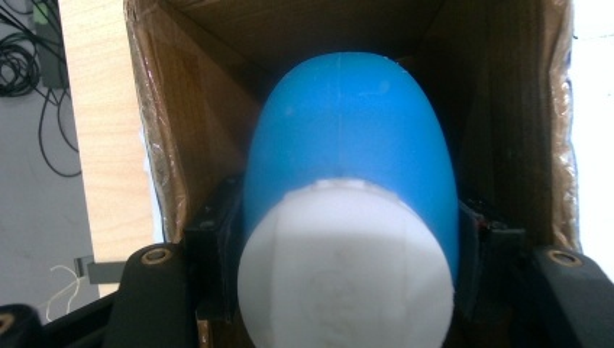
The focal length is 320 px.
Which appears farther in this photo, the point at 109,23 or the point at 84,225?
the point at 84,225

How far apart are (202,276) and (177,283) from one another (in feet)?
0.035

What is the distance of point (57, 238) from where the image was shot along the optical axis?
112.4 cm

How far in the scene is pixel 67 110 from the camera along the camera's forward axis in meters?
1.065

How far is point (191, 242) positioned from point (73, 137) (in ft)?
4.184

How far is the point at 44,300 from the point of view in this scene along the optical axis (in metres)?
1.154

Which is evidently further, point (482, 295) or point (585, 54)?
point (585, 54)

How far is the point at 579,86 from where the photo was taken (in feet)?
0.679

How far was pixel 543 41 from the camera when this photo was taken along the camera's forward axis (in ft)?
0.201

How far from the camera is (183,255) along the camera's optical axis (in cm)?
6.9

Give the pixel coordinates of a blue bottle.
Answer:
[348, 145]

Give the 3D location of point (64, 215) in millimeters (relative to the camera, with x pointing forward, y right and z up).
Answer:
(1110, -864, -145)

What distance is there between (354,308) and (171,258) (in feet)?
0.129

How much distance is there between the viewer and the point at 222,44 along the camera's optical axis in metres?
0.107

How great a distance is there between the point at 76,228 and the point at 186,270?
4.336ft

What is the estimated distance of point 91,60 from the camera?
0.291 m

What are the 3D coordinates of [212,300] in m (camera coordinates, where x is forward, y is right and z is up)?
(0.073, -0.022, -0.030)

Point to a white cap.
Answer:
[348,267]

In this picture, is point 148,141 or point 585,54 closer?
point 148,141
